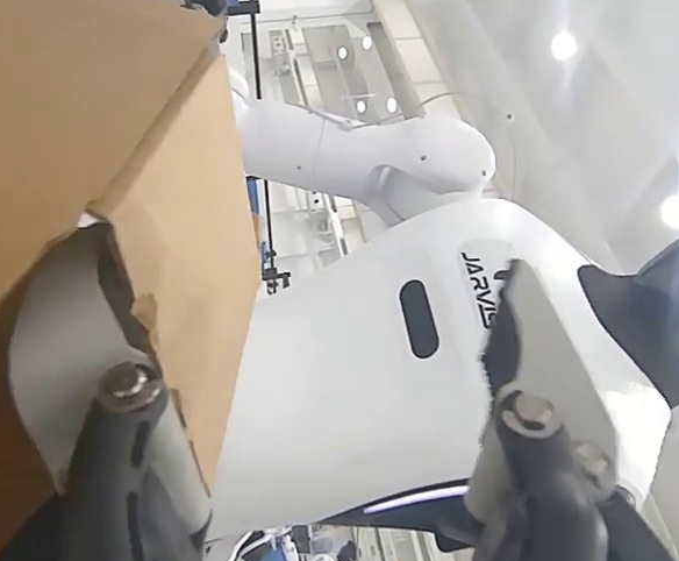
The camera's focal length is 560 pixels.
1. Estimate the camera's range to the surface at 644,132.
463.3 centimeters
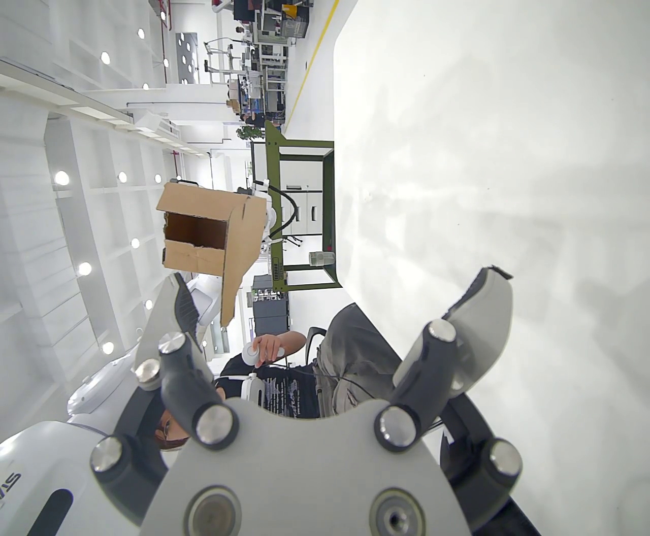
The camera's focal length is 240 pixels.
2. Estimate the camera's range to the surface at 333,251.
133.8 centimeters
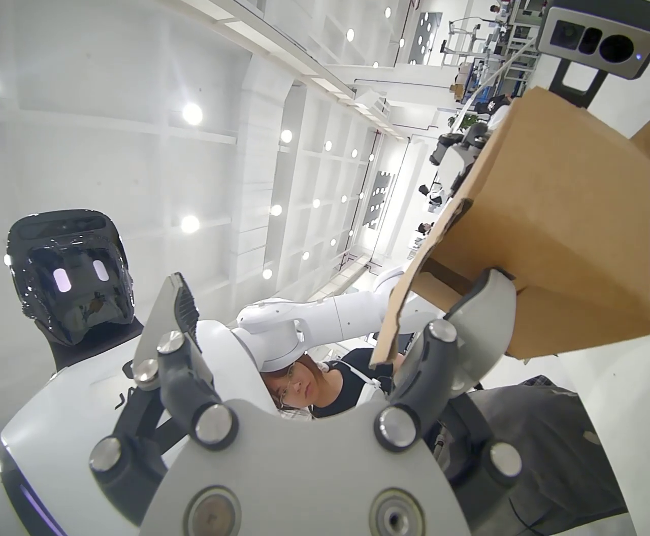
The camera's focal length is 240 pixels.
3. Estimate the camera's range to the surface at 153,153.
334.9 centimeters
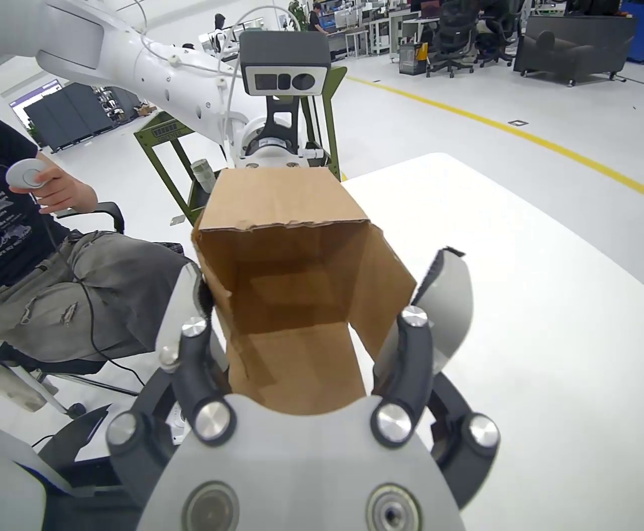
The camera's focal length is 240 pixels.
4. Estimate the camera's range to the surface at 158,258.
53.1 centimeters
